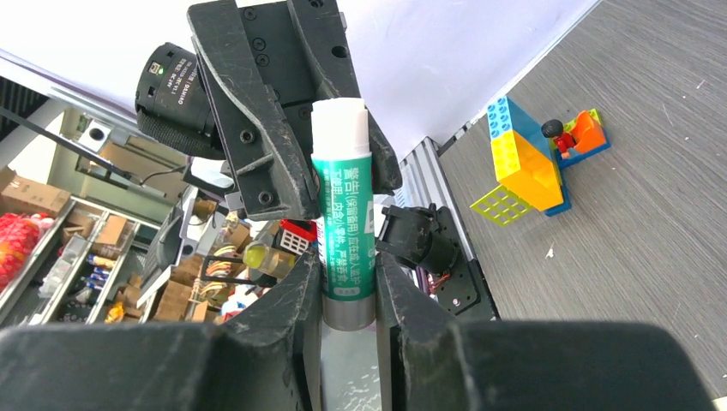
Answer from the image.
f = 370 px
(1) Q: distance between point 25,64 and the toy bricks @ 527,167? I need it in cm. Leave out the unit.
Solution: 84.6
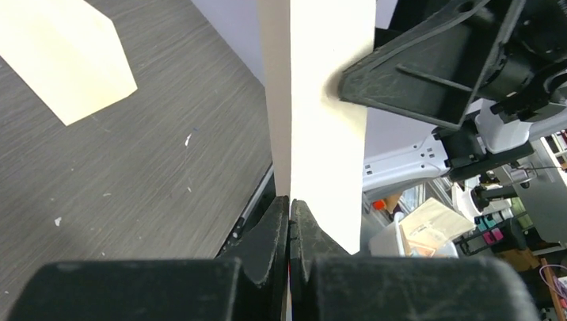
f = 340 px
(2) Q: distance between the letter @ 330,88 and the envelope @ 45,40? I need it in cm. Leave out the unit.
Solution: 47.5
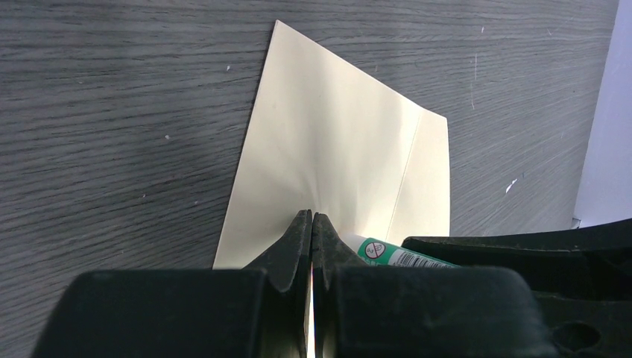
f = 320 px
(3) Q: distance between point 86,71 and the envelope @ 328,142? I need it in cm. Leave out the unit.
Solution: 9.5
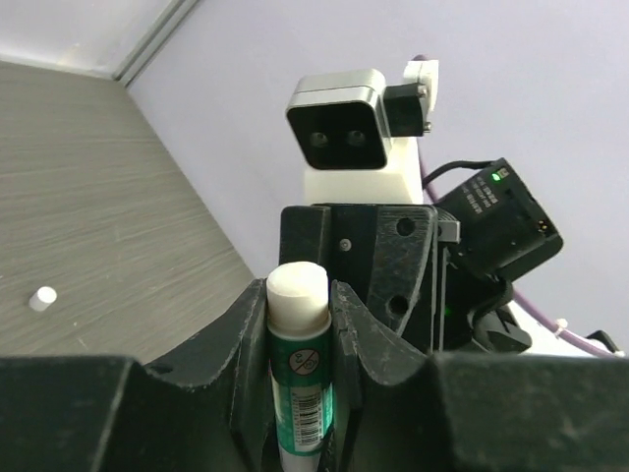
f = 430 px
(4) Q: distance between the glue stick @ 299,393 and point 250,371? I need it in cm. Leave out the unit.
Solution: 3.7
